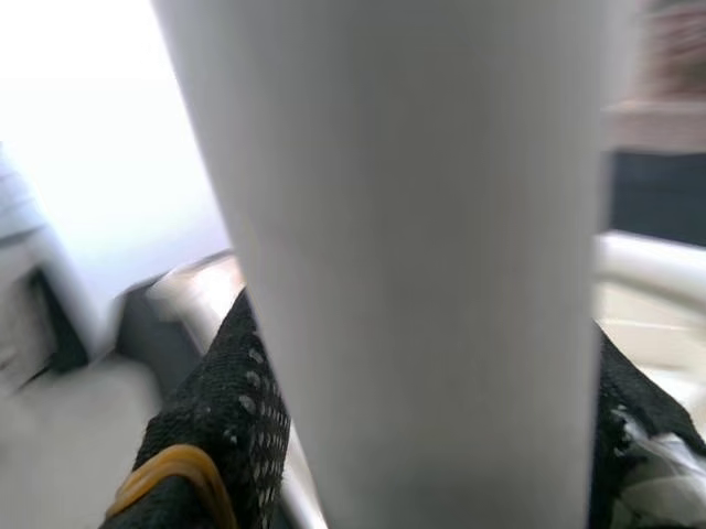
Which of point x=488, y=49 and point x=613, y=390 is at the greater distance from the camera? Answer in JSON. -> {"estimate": "point x=613, y=390"}
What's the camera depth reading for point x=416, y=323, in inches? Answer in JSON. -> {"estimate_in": 1.9}
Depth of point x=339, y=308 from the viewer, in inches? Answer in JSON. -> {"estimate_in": 1.9}
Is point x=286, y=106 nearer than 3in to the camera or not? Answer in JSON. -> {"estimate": true}
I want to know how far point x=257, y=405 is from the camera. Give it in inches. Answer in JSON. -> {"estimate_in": 2.6}
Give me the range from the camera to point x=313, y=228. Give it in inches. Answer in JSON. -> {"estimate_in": 1.8}
